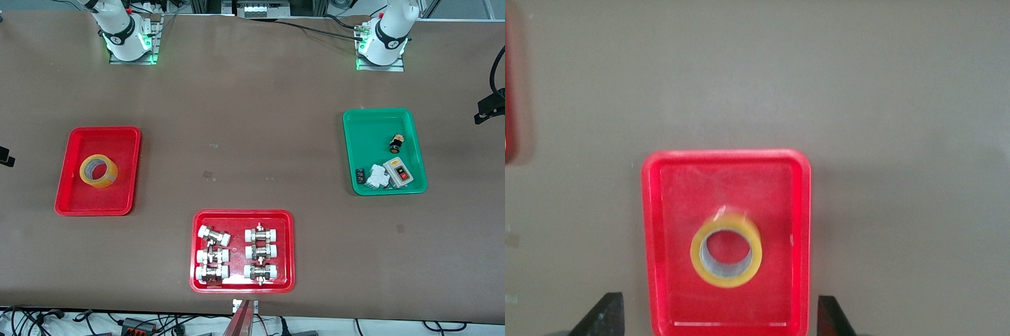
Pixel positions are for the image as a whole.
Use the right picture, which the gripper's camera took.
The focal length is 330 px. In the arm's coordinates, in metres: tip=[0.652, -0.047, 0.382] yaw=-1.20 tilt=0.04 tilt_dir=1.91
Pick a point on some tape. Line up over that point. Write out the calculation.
Tape: pixel (726, 252)
Going straight down, the gripper lands at: (746, 192)
Gap right in the picture ≈ -0.035 m
Gap up in the picture ≈ -0.103 m
Picture right, in the arm's axes = (cos(yaw), sin(yaw)) = (cos(-1.20), sin(-1.20)) = (0.362, -0.932)
Picture up, in the arm's axes = (-sin(yaw), cos(yaw)) = (0.932, 0.362)
Move = gap right × picture right + gap up × picture up = -0.035 × (0.362, -0.932) + (-0.103) × (0.932, 0.362) = (-0.109, -0.005) m
Target = tip + move = (0.652, -0.047) + (-0.109, -0.005) = (0.543, -0.052) m
Distance to move = √((-0.109)² + (-0.005)²) = 0.109 m
Lined up to begin with (within 0.02 m)? 0.109 ≥ 0.02, so no
